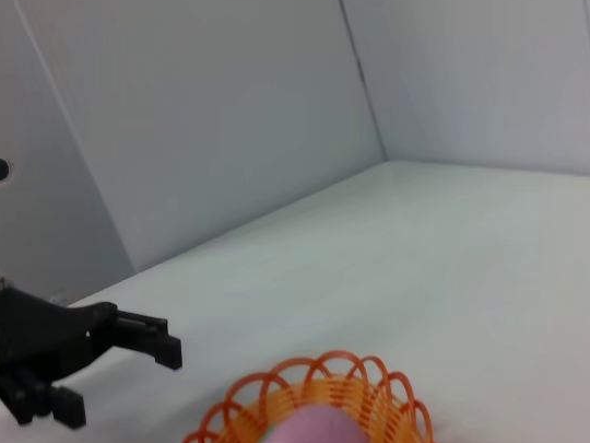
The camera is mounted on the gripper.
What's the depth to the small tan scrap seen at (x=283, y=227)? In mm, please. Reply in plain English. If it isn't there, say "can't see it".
can't see it

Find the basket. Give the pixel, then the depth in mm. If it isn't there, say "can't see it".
(x=382, y=404), 343 mm

